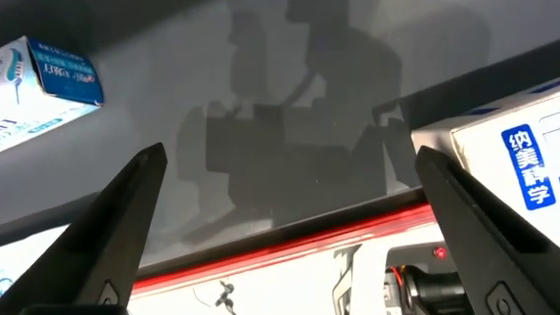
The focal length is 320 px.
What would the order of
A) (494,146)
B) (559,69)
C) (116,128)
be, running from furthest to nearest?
(116,128), (559,69), (494,146)

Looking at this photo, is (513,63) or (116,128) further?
(116,128)

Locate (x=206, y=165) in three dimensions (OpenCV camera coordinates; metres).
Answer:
(-0.042, 0.005, 0.185)

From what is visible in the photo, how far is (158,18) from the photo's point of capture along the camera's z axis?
18.8 centimetres

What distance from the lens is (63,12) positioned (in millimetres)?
199

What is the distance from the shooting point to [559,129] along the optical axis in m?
0.106

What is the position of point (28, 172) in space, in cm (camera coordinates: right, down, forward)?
(-16.6, 1.0, 20.7)

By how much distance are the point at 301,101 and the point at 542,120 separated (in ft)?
0.336

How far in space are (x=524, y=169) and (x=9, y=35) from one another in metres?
0.289

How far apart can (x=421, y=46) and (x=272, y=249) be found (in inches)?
5.26

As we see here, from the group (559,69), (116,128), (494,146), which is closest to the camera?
(494,146)

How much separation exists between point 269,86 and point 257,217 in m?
0.073

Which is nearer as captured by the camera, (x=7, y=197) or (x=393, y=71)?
(x=393, y=71)

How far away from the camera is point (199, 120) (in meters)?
0.185

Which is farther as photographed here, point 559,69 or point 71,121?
point 71,121

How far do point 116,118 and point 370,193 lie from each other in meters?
0.157

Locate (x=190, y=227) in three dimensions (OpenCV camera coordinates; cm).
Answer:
(-5.2, 4.1, 18.6)

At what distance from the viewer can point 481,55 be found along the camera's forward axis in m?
0.160

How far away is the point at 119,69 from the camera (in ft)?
0.636

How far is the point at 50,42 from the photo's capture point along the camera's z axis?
0.203 m

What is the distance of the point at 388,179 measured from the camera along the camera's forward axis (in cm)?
16.9

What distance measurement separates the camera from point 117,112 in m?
0.194

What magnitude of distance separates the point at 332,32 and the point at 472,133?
93 mm
